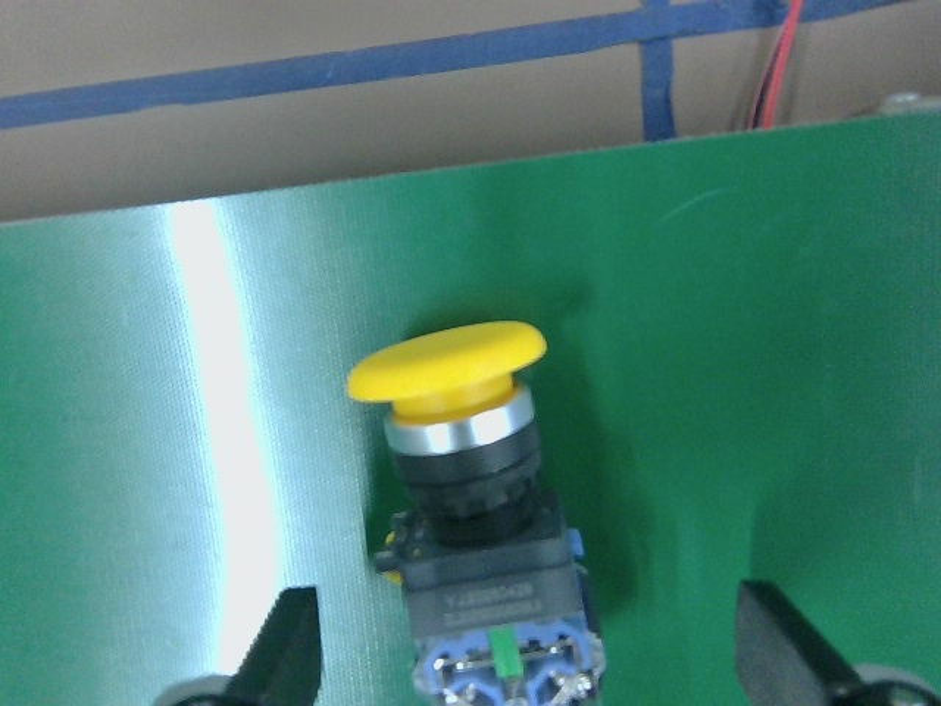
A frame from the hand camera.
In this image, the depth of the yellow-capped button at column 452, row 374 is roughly 13.0 cm.
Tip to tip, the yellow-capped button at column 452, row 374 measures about 3.9 cm.
